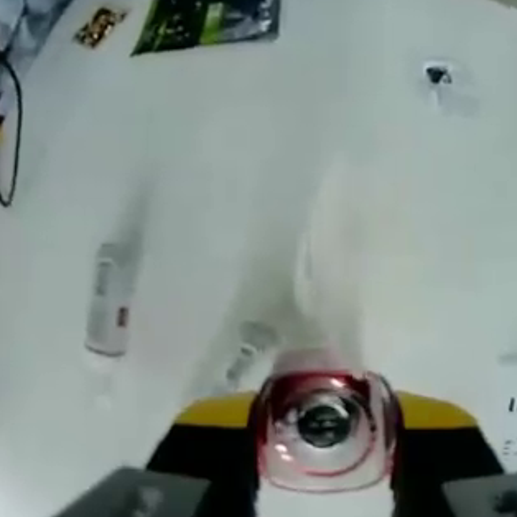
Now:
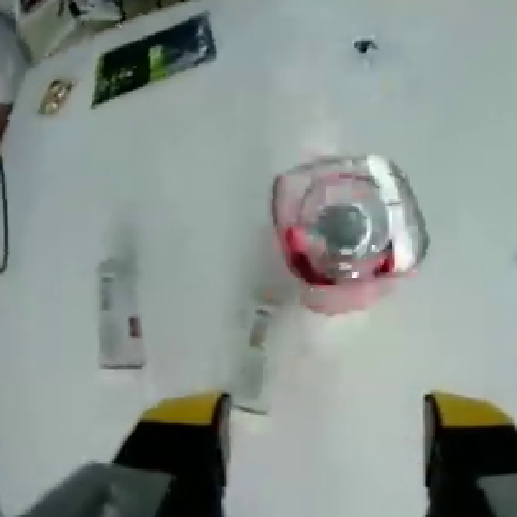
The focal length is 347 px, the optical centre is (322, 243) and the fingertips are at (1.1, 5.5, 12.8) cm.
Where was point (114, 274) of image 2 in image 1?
[113, 260]
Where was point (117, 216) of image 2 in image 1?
[133, 183]
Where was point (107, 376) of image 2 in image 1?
[89, 358]
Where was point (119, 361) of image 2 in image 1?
[102, 347]
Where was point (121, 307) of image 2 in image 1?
[114, 294]
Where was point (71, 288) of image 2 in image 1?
[70, 250]
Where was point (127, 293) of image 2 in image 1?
[123, 281]
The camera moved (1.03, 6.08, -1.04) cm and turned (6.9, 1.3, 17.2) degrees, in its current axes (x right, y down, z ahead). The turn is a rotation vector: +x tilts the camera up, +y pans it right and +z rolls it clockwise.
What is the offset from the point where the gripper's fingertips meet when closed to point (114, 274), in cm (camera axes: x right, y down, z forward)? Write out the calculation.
In image 1: (113, 260)
Lens distortion: too large to triangulate
Depth by eye ≈ 22.0 cm
Right of the camera ≈ -15.3 cm
Down from the camera ≈ 2.3 cm
Offset = (right, down, depth) - fingertips = (-15.3, 2.3, 22.0) - (1.1, 5.5, 12.8) = (-16.4, -3.2, 9.2) cm
If I closed now, would that point be between the fingertips? no
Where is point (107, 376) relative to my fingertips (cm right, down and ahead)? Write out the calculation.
In image 1: (89, 358)
Lens distortion: too large to triangulate
Depth by eye ≈ 22.1 cm
Right of the camera ≈ -17.1 cm
Down from the camera ≈ 10.6 cm
Offset = (right, down, depth) - fingertips = (-17.1, 10.6, 22.1) - (1.1, 5.5, 12.8) = (-18.2, 5.1, 9.3) cm
If I closed now, would that point be between the fingertips? no
